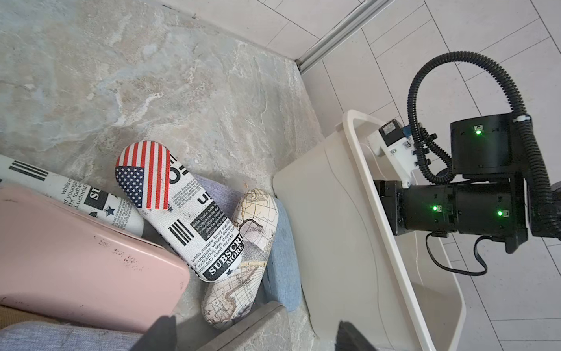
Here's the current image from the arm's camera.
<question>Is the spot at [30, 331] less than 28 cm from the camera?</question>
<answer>yes</answer>
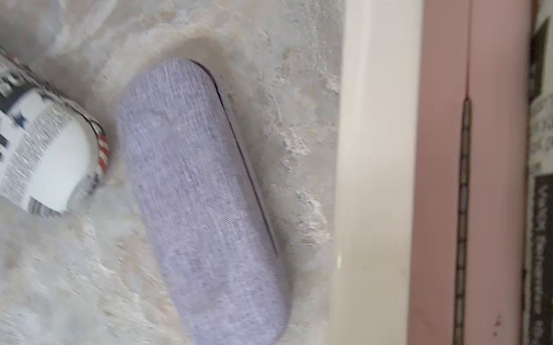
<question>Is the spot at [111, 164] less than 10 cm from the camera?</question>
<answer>no</answer>
